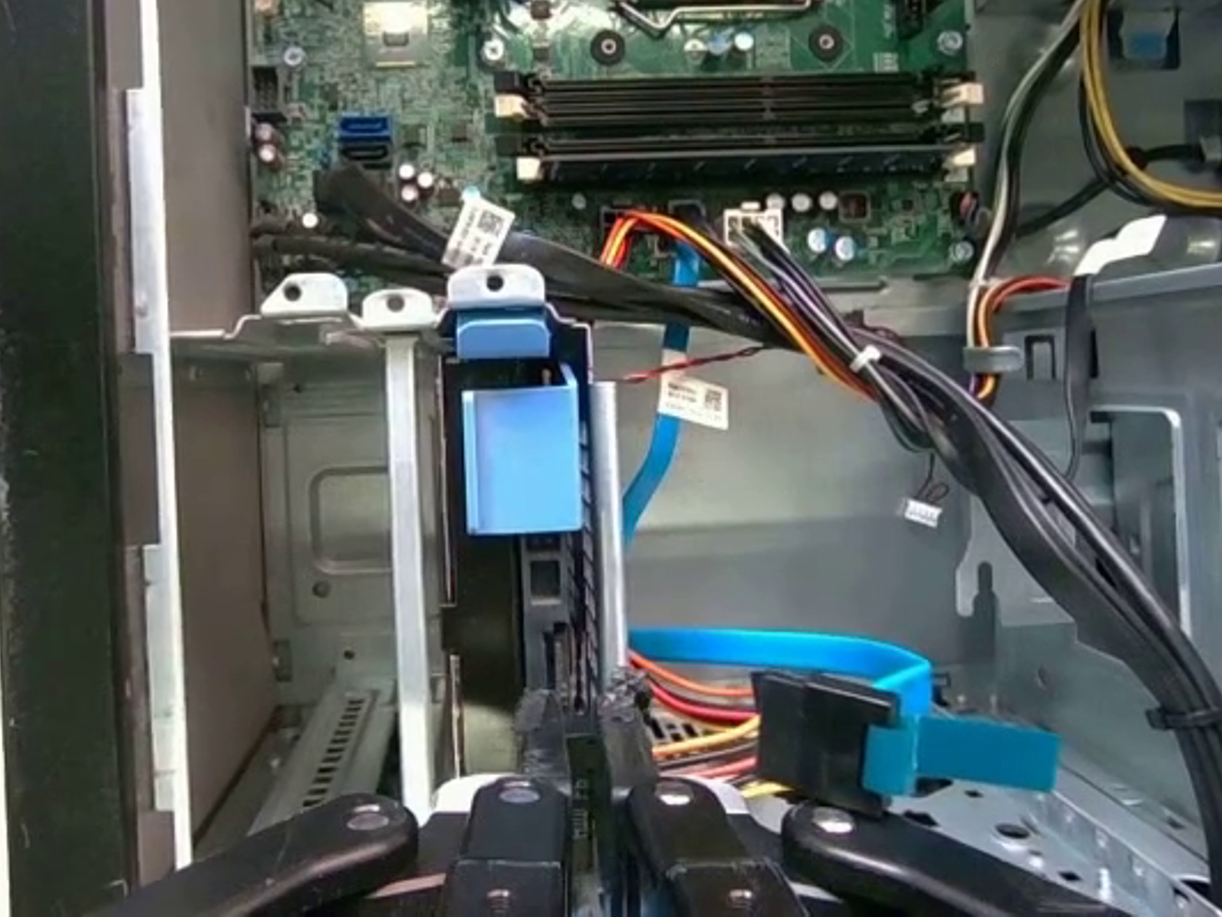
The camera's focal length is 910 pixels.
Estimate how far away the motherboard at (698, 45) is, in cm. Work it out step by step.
Real size ≈ 24.2 cm
Edges: (251, 45), (965, 45)
Apparent size = 965 - 251 = 714 px
Depth = focal length × real size / apparent size = 910 × 24.2 / 714 = 30.8 cm
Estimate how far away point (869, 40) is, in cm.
30.9
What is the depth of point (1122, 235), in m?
0.242
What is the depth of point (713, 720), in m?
0.206
